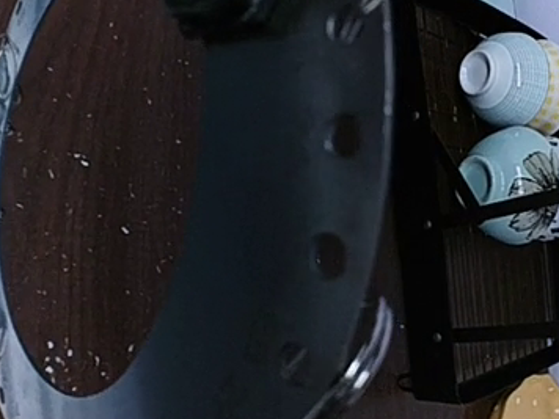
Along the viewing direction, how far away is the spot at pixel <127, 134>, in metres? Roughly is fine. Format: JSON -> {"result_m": 0.35}
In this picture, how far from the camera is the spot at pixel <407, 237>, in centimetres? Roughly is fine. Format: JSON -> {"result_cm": 46}
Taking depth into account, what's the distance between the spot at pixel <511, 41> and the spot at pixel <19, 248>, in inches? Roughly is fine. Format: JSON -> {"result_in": 19}
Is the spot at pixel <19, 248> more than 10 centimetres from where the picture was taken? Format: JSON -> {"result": true}
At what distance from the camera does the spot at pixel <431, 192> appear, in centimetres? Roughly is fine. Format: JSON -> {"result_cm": 43}
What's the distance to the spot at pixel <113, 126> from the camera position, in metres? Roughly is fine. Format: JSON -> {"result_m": 0.35}
